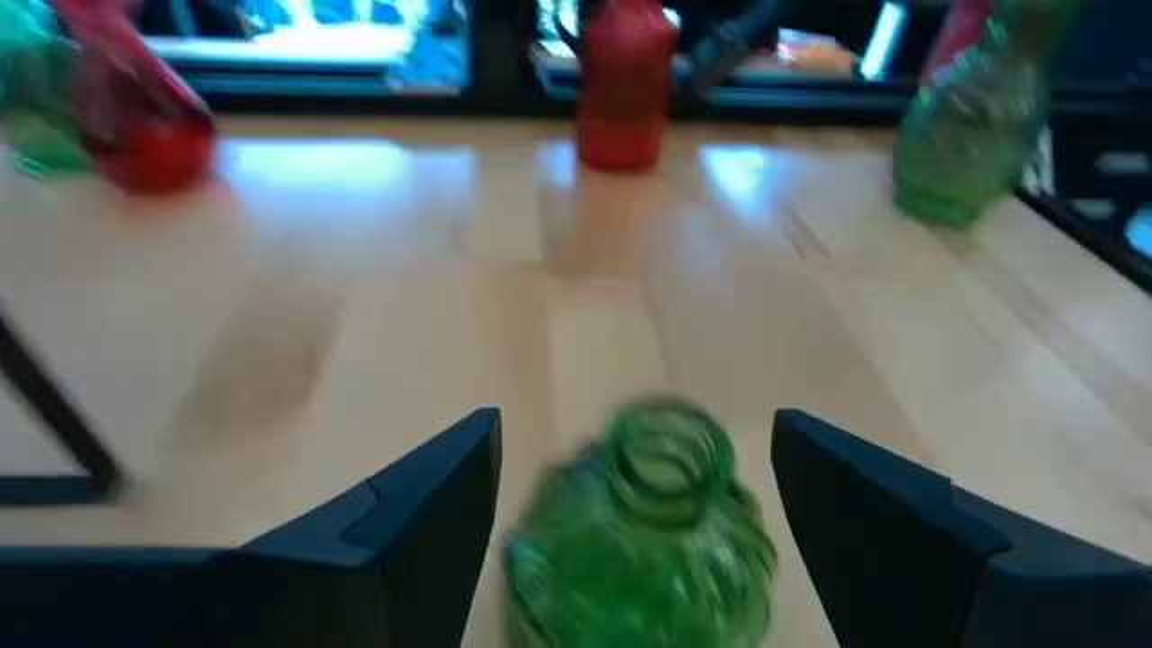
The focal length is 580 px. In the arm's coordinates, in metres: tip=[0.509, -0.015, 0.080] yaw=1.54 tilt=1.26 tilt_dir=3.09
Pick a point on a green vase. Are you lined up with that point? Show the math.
Green vase: pixel (643, 522)
Where the gripper would land if lowered vertically: (628, 469)
Error right in the picture ≈ 0.004 m
Error up in the picture ≈ -0.006 m
Picture right, in the arm's axes = (cos(yaw), sin(yaw)) = (cos(1.54), sin(1.54)) = (0.031, 1.000)
Picture up, in the arm's axes = (-sin(yaw), cos(yaw)) = (-1.000, 0.031)
Move = error right * picture right + error up * picture up = 0.004 * (0.031, 1.000) + (-0.006) * (-1.000, 0.031) = (0.006, 0.004) m
Target = tip + move = (0.509, -0.015) + (0.006, 0.004) = (0.515, -0.011) m
Distance to move = sqrt(0.006^2 + 0.004^2) = 0.007 m
Lined up (within 0.02 m)? 0.007 < 0.02, so yes
